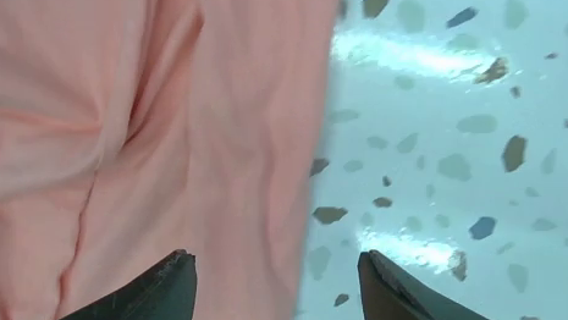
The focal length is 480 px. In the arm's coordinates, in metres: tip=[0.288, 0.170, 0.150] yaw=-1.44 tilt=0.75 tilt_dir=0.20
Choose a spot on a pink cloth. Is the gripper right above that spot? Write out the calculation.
Pink cloth: at (149, 40)
Going straight down, the gripper lands at: (292, 205)
Error right in the image: about -0.079 m
Error up in the image: about 0.091 m
Image right, in the arm's axes = (cos(yaw), sin(yaw)) = (cos(-1.44), sin(-1.44)) = (0.130, -0.991)
Image up, in the arm's axes = (-sin(yaw), cos(yaw)) = (0.991, 0.130)
Move = error right * image right + error up * image up = -0.079 * (0.130, -0.991) + 0.091 * (0.991, 0.130) = (0.080, 0.090) m
Goal = tip + move = (0.288, 0.170) + (0.080, 0.090) = (0.368, 0.260) m
Length of the move = sqrt(0.080^2 + 0.090^2) = 0.120 m
Lined up (within 0.02 m)? 0.120 >= 0.02, so no
